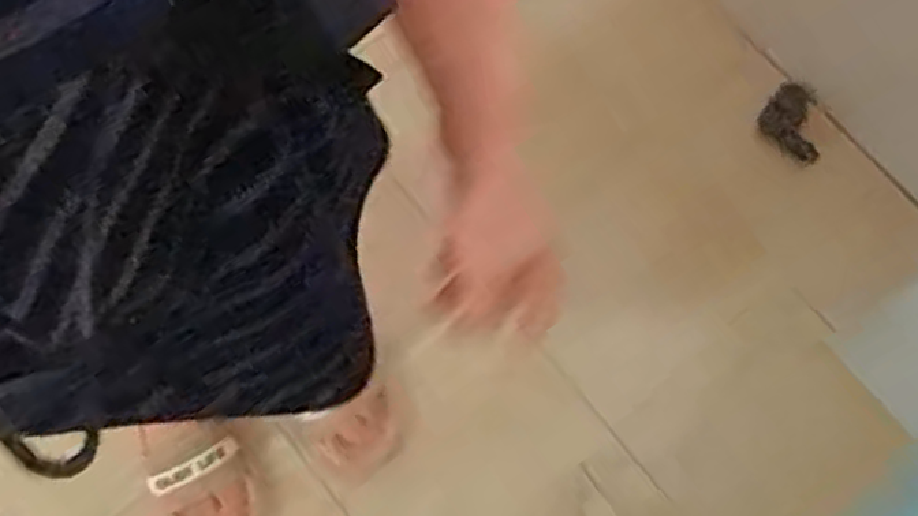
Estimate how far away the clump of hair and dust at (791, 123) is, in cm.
127.0
